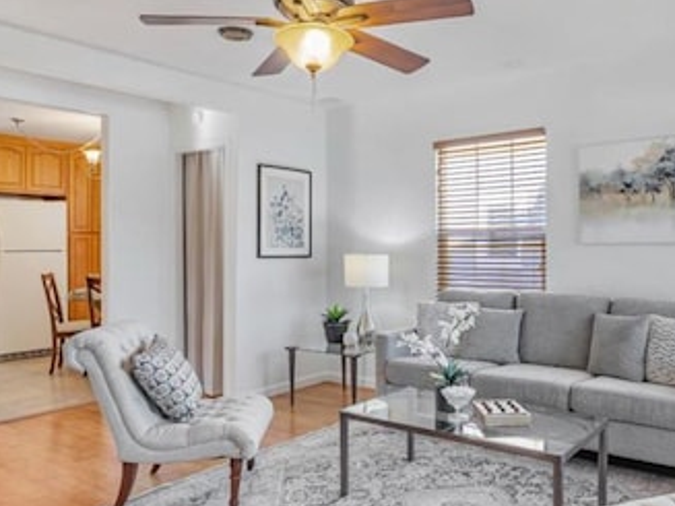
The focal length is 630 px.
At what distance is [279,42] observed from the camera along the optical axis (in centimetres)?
260

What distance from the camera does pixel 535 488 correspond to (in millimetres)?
3108

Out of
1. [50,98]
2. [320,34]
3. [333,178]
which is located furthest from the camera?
[333,178]

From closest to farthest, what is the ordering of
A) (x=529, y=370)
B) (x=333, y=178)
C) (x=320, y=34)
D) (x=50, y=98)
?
(x=320, y=34) → (x=529, y=370) → (x=50, y=98) → (x=333, y=178)

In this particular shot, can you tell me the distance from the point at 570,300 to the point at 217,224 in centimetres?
290

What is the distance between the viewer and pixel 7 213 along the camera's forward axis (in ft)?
22.8

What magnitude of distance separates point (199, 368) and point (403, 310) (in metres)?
1.84

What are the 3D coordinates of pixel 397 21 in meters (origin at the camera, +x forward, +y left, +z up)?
(2.49, -0.24, 0.92)

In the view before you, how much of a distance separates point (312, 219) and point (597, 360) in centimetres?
287

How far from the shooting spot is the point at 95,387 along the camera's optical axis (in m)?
3.00

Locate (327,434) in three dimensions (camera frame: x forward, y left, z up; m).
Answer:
(4.16, 0.06, -1.20)

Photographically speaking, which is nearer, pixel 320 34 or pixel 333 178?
pixel 320 34

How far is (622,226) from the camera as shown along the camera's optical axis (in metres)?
4.12

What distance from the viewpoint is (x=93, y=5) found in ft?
11.3

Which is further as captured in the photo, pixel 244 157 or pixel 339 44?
pixel 244 157

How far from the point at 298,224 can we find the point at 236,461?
9.57 ft

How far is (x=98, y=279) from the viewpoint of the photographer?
21.7 ft

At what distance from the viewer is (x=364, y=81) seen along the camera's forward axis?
16.1 ft

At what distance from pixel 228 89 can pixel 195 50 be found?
83cm

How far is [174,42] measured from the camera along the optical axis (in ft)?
13.2

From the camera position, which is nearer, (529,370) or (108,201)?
(529,370)

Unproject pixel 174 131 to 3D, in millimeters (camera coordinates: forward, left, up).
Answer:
(5463, 1361, 1030)

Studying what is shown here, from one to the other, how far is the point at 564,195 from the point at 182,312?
334 centimetres
